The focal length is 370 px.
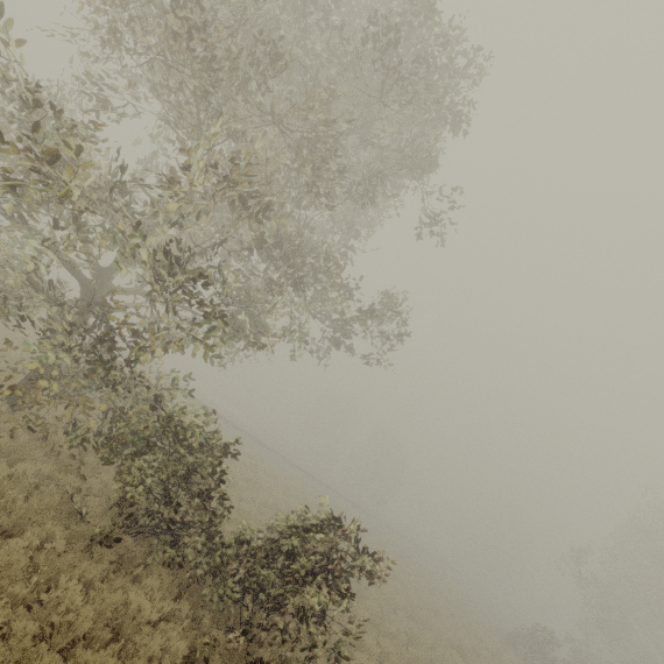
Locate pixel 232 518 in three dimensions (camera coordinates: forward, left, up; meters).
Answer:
(14.51, 3.90, -7.35)

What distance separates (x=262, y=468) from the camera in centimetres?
2813

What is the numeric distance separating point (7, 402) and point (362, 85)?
47.0ft

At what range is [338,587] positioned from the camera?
8008 mm

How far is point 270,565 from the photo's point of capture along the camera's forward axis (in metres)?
7.83

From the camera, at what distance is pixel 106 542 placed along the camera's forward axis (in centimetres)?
768

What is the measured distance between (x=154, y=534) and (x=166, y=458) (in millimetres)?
1785

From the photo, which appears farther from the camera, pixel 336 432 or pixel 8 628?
pixel 336 432

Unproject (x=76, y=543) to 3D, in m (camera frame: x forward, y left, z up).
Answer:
(7.69, 5.32, -4.41)

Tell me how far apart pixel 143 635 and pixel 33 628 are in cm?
189

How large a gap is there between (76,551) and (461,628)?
24.5m

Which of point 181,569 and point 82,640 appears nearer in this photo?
point 82,640

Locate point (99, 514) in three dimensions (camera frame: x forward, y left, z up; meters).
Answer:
(8.38, 5.25, -4.13)

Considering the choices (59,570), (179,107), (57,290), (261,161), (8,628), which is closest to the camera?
(8,628)

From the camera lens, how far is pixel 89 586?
23.2ft

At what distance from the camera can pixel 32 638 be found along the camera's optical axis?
510cm

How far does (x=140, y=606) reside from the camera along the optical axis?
21.9ft

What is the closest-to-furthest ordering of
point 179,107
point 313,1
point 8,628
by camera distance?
point 8,628, point 179,107, point 313,1

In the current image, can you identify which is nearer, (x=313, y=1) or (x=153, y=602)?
(x=153, y=602)

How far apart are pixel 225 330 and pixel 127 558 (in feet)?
18.9
